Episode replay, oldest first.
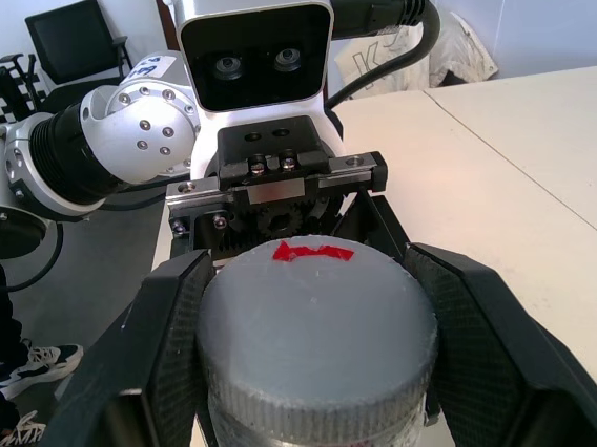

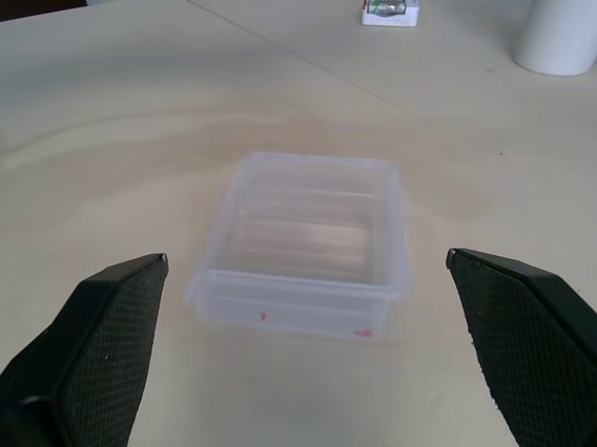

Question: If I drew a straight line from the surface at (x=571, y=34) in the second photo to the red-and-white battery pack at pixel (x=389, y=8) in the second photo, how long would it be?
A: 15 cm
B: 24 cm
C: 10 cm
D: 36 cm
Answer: B

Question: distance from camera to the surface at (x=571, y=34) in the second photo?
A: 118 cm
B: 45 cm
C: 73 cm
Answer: B

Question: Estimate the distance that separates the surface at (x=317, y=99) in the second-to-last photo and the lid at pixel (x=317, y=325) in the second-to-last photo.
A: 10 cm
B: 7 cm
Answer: A

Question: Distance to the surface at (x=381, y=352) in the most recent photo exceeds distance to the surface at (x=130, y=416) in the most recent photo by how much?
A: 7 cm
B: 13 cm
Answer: B

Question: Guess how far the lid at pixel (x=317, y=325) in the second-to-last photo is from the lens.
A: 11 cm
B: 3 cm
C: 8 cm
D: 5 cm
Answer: C

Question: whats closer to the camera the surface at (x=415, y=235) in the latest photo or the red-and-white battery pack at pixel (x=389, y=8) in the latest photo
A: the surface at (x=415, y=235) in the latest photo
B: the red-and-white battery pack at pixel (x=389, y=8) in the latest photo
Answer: A

